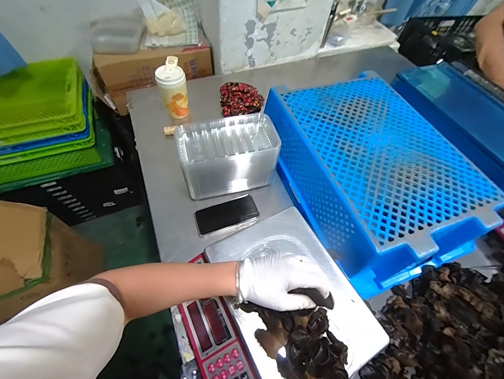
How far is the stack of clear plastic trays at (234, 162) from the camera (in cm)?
60.9
